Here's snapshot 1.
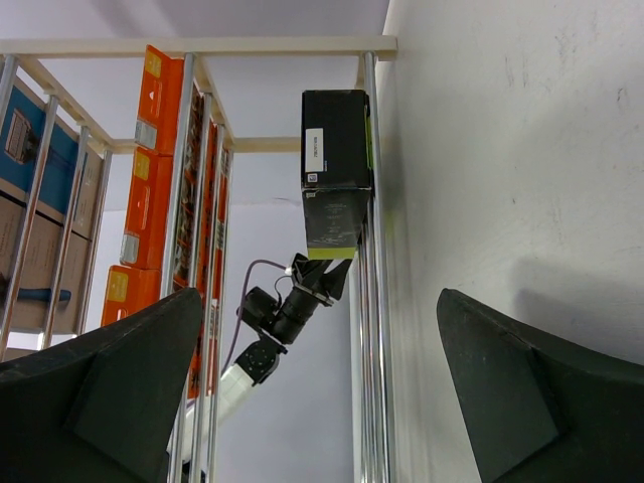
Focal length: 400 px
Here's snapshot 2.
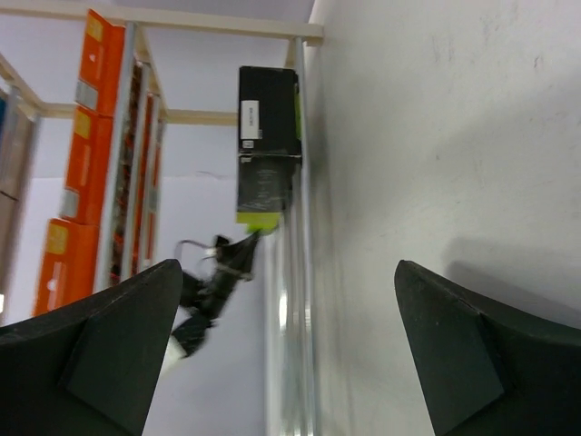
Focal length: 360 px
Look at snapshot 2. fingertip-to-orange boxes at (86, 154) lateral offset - Left: 165 millimetres
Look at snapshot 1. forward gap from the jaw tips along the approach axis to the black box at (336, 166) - 167 millimetres
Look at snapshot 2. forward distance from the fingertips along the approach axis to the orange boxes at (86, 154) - 148 millimetres
